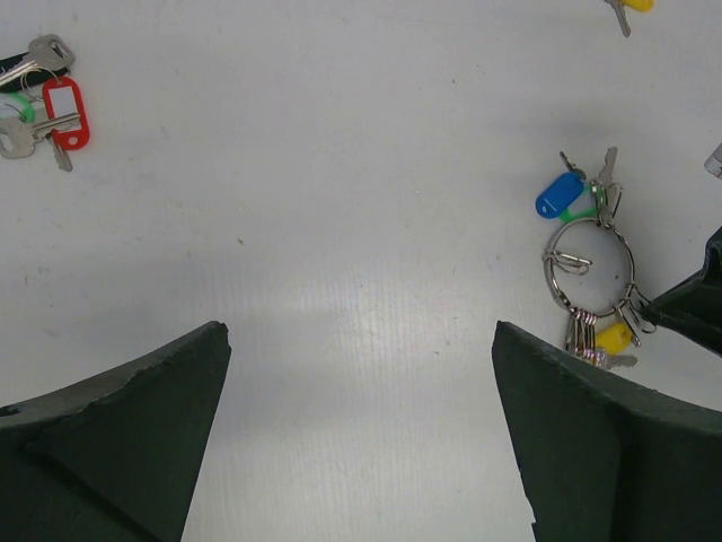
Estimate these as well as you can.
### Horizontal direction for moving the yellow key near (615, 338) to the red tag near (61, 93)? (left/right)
Left

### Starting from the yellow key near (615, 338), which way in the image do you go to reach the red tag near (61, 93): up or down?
Up

